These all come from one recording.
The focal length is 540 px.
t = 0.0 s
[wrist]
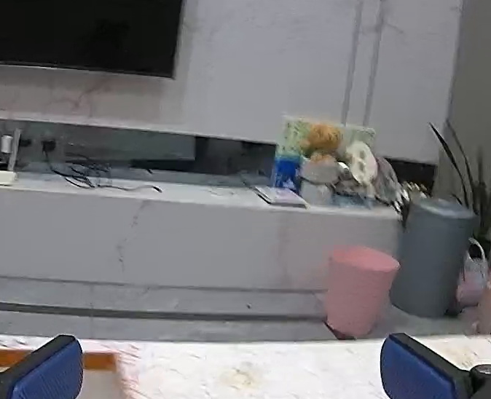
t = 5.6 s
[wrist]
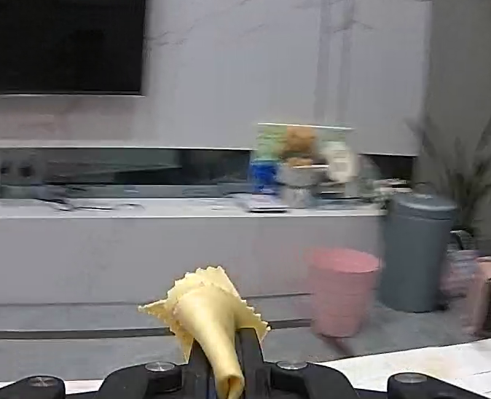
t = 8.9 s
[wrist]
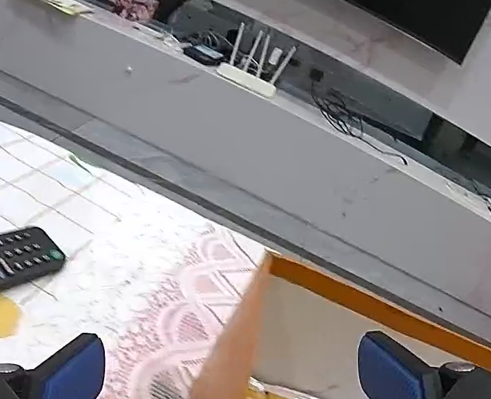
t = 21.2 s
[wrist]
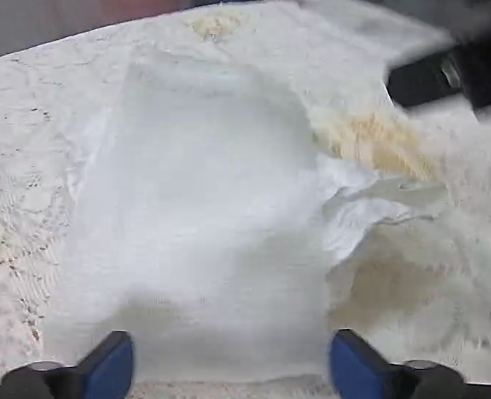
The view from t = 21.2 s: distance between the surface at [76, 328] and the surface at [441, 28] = 1.93 m
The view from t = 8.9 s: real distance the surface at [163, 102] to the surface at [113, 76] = 0.19 m
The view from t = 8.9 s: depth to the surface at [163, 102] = 1.70 m
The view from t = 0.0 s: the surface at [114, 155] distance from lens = 1.93 m
